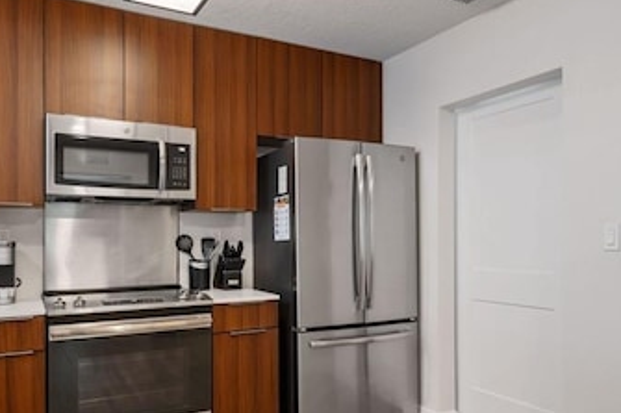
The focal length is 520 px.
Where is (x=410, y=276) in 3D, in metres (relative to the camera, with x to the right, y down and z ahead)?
(0.65, 0.47, 3.36)

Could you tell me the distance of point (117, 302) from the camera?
268 cm

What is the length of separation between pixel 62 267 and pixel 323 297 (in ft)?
4.92

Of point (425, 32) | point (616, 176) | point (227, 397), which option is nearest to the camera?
point (616, 176)

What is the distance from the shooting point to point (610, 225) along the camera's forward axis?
2.36 metres

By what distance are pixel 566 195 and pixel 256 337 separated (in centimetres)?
178

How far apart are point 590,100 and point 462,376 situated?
181 centimetres

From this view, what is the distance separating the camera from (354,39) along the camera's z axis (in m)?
3.48

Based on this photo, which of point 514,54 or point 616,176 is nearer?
point 616,176

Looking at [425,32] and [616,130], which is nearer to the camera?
[616,130]

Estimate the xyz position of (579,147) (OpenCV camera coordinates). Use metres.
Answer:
(1.28, -0.27, 2.53)

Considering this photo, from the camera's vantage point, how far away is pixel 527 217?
2947 mm

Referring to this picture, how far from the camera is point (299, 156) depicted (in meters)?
3.04

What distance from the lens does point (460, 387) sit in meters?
3.29

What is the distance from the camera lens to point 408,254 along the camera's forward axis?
11.0ft

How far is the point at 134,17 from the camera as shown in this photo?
9.93 ft

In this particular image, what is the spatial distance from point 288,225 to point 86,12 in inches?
62.6

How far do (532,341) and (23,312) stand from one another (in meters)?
2.63

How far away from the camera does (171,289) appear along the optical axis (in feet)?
10.4

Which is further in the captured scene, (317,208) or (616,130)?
(317,208)

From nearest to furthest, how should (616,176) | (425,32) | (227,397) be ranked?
(616,176), (227,397), (425,32)

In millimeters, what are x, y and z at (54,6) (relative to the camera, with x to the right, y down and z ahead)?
(-1344, -1036, 2827)

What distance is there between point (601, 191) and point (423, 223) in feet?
3.89
